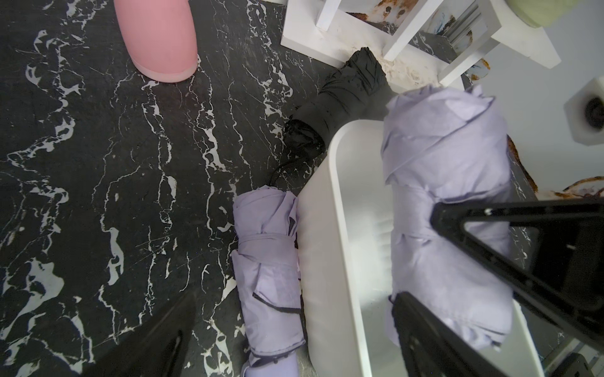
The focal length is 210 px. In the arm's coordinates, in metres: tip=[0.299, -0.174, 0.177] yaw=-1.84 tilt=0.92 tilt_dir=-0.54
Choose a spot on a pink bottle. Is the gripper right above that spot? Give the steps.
Pink bottle: at (156, 22)
Spot straight below the gripper: (256, 292)
Error right in the image ≈ -0.127 m
Error up in the image ≈ 0.245 m
Image right, in the arm's axes = (cos(yaw), sin(yaw)) = (cos(-1.84), sin(-1.84)) = (-0.266, -0.964)
Image up, in the arm's axes = (-sin(yaw), cos(yaw)) = (0.964, -0.266)
Move = error right × image right + error up × image up = -0.127 × (-0.266, -0.964) + 0.245 × (0.964, -0.266) = (0.270, 0.057) m
New position = tip + move = (0.299, -0.174) + (0.270, 0.057) = (0.569, -0.117) m
Distance to move = √(0.270² + 0.057²) = 0.276 m
Lined up (within 0.02 m)? 0.276 ≥ 0.02, so no
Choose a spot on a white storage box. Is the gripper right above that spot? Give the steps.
White storage box: at (340, 335)
Spot straight below the gripper: (256, 292)
Error right in the image ≈ 0.052 m
Error up in the image ≈ -0.025 m
Image right, in the arm's axes = (cos(yaw), sin(yaw)) = (cos(-1.84), sin(-1.84)) = (-0.266, -0.964)
Image up, in the arm's axes = (-sin(yaw), cos(yaw)) = (0.964, -0.266)
Move = error right × image right + error up × image up = 0.052 × (-0.266, -0.964) + (-0.025) × (0.964, -0.266) = (-0.038, -0.043) m
New position = tip + move = (0.299, -0.174) + (-0.038, -0.043) = (0.261, -0.217) m
Distance to move = √((-0.038)² + (-0.043)²) = 0.057 m
Lined up (within 0.02 m)? 0.057 ≥ 0.02, so no
